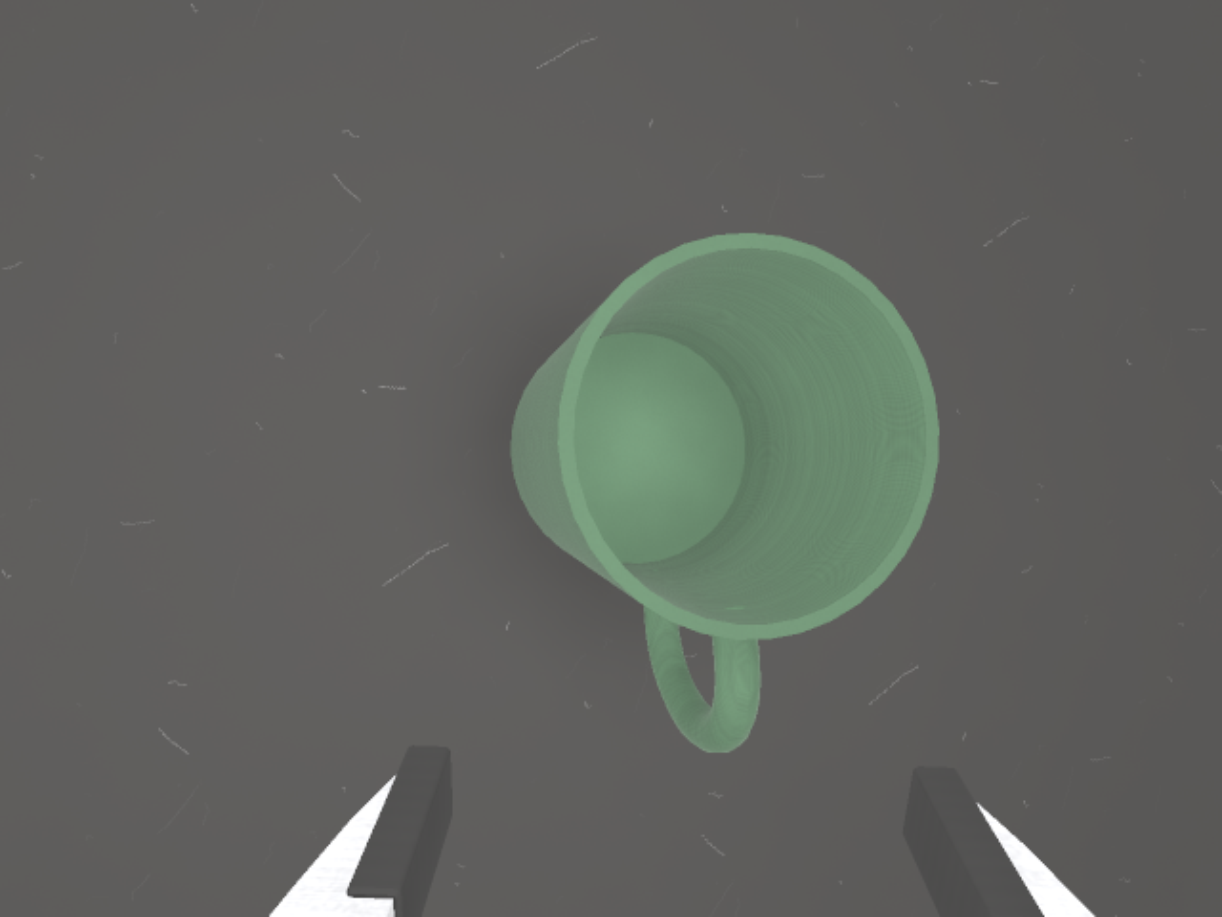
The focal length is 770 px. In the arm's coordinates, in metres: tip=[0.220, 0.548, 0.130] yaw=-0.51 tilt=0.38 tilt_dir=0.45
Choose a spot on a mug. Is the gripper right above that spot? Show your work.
Mug: pixel (732, 455)
Where the gripper would land: (552, 617)
Gap right in the image: about 0.057 m
Gap up in the image: about 0.055 m
Image right, in the arm's axes = (cos(yaw), sin(yaw)) = (cos(-0.51), sin(-0.51)) = (0.873, -0.488)
Image up, in the arm's axes = (-sin(yaw), cos(yaw)) = (0.488, 0.873)
Move = gap right * image right + gap up * image up = 0.057 * (0.873, -0.488) + 0.055 * (0.488, 0.873) = (0.077, 0.020) m
New position = tip + move = (0.220, 0.548) + (0.077, 0.020) = (0.297, 0.568) m
Distance to move = sqrt(0.077^2 + 0.020^2) = 0.080 m
Lined up (within 0.02 m)? 0.080 >= 0.02, so no
